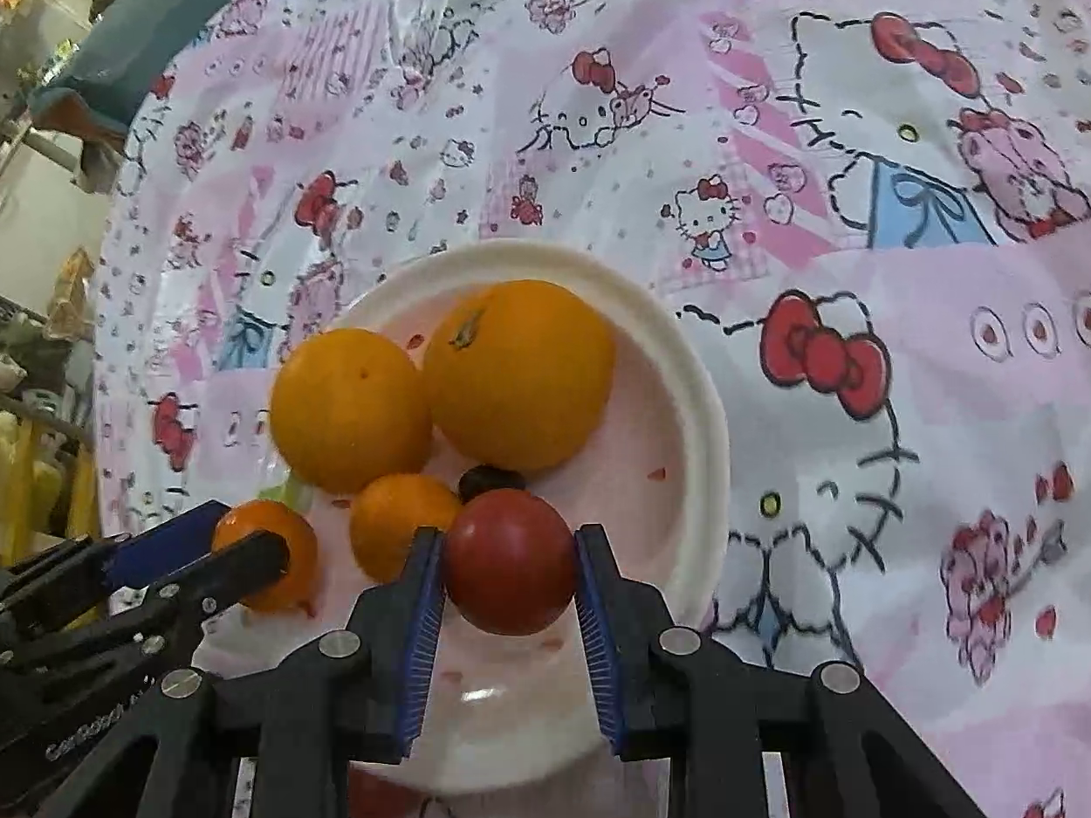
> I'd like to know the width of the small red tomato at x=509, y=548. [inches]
1.1 in
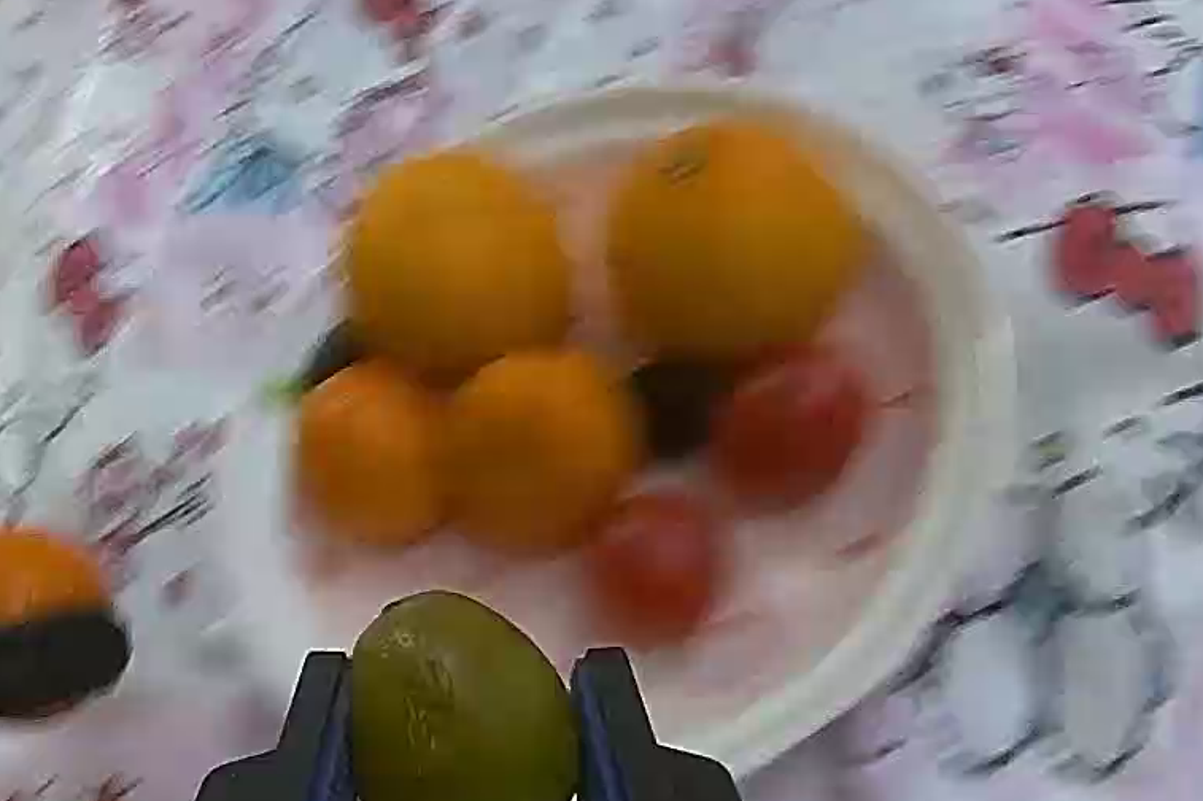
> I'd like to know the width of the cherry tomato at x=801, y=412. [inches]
1.5 in
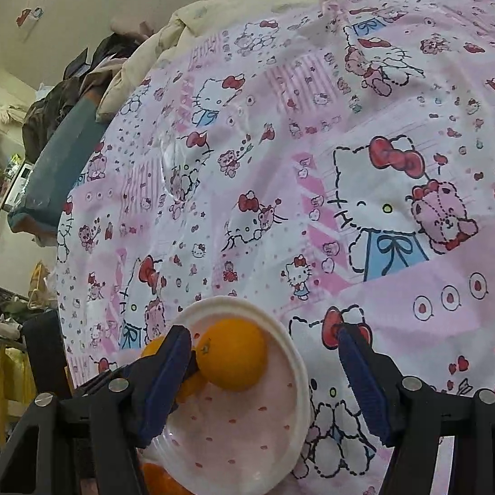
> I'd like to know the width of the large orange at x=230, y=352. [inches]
2.3 in
